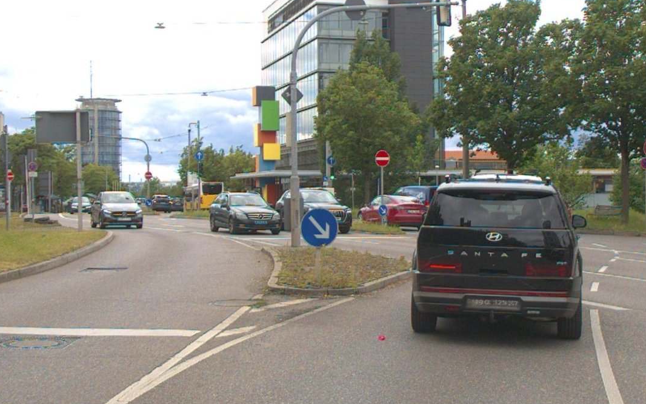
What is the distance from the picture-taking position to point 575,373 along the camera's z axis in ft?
29.8

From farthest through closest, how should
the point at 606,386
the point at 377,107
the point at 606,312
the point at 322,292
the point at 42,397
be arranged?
1. the point at 377,107
2. the point at 322,292
3. the point at 606,312
4. the point at 606,386
5. the point at 42,397

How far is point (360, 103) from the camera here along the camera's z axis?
59.5 m

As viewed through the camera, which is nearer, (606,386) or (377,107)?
(606,386)

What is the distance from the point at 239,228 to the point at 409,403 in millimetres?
27203

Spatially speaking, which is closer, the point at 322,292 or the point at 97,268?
the point at 322,292

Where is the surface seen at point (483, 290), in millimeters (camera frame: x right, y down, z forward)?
(1612, 840, 9761)

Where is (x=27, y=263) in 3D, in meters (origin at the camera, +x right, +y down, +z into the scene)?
(-5.69, 1.13, 19.20)

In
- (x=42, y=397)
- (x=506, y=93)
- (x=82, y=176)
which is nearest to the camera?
(x=42, y=397)

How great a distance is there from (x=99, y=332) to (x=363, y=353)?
3.28m

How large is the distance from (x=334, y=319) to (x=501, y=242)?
3.63 m

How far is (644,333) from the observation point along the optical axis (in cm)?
1185

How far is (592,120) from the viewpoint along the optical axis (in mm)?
36992

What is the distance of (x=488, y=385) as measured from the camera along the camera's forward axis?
8537 mm

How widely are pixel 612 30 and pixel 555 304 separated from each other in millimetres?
30245

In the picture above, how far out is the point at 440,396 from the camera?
7.95m

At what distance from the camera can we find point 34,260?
19917 millimetres

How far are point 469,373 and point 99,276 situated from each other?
1179 cm

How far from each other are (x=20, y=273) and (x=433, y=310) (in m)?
9.88

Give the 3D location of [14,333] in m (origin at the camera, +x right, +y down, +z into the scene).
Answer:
(-3.51, 1.42, 11.39)

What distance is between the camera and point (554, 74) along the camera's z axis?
127 ft

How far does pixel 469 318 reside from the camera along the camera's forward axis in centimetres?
979

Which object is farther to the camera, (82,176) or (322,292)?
(82,176)
